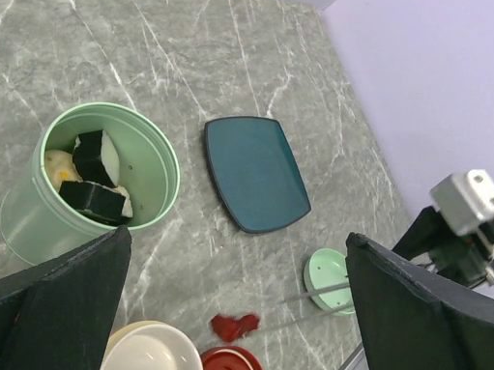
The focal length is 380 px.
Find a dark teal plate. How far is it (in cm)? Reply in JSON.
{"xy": [255, 173], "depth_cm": 59.1}
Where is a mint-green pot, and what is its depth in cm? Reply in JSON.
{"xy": [39, 219], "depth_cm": 28.4}
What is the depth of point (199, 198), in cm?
52.1
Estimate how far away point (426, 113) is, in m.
0.90
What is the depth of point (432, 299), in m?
0.08
